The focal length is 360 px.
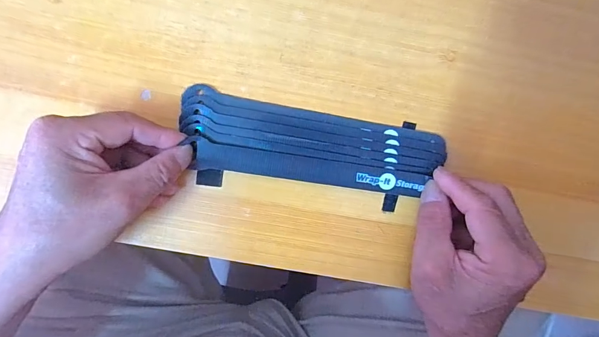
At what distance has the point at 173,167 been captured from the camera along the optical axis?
0.798 ft

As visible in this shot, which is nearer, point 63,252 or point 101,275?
point 63,252

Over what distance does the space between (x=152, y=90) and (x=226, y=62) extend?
5.8 cm

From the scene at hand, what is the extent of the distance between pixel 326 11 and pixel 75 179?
0.201m

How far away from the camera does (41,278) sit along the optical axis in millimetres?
207

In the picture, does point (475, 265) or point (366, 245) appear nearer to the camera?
point (475, 265)

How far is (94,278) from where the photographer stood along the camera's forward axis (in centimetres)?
33.5

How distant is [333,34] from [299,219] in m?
0.143

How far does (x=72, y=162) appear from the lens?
203 mm

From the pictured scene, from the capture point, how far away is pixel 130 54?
0.263 meters

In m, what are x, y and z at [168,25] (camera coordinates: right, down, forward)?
(-0.095, -0.104, 0.263)

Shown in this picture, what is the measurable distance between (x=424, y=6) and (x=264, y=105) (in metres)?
0.142

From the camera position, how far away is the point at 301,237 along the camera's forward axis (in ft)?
0.945

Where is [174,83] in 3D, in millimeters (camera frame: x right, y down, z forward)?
(-92, -63, 265)

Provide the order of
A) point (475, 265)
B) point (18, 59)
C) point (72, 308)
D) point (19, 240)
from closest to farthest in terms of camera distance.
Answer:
point (19, 240)
point (475, 265)
point (18, 59)
point (72, 308)

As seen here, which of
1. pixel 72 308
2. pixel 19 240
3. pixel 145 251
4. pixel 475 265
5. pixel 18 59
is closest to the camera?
pixel 19 240

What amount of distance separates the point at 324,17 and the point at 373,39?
40mm

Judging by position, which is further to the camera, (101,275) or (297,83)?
(101,275)

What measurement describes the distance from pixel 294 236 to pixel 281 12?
0.560ft

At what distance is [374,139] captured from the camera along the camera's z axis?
0.276 meters

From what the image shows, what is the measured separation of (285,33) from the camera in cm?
26.8

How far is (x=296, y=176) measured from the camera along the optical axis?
0.916 feet

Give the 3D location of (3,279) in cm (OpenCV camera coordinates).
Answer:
(-16.2, 6.0, 19.7)
